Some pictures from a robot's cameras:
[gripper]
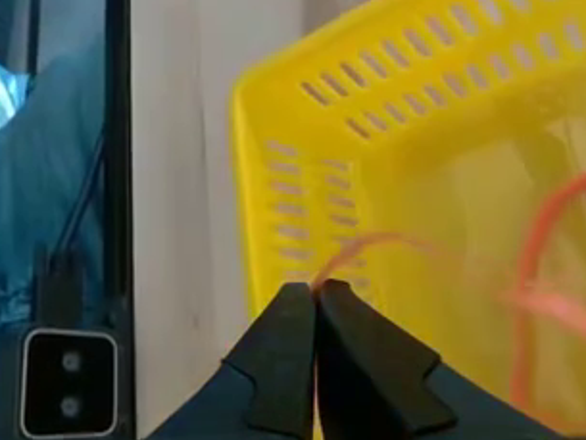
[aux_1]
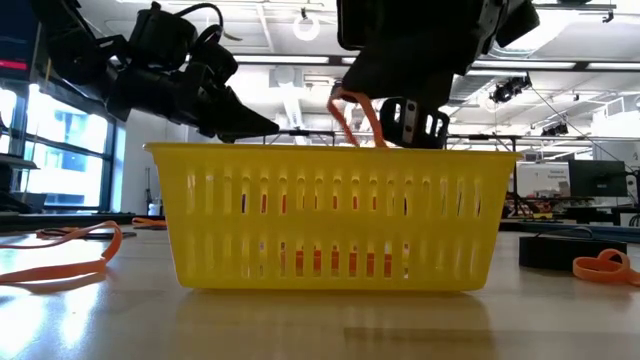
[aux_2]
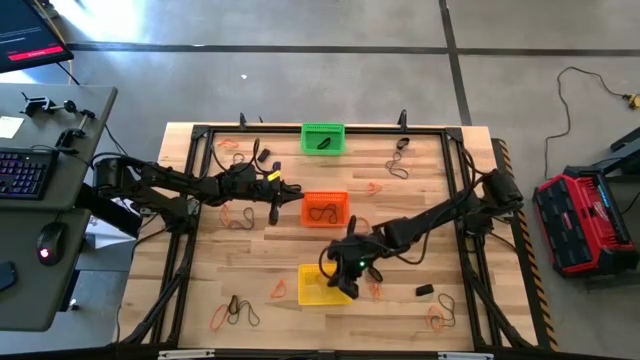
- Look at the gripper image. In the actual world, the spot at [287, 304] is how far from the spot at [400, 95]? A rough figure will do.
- 120 mm
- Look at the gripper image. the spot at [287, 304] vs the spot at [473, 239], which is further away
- the spot at [473, 239]
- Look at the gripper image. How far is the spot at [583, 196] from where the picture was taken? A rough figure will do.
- 176 mm
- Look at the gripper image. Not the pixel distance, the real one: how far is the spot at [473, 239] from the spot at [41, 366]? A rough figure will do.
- 173 mm
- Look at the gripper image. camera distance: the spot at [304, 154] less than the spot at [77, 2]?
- yes
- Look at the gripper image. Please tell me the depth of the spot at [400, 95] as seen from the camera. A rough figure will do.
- 196 mm
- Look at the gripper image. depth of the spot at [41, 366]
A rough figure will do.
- 247 mm
